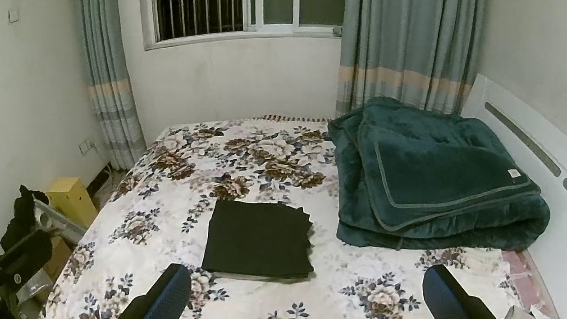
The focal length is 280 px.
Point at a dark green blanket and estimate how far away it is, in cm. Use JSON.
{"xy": [422, 179], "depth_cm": 82.5}
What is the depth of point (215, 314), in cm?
71.7
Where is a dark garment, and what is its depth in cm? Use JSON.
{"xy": [252, 238], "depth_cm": 84.0}
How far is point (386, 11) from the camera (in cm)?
134.1
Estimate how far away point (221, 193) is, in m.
1.121
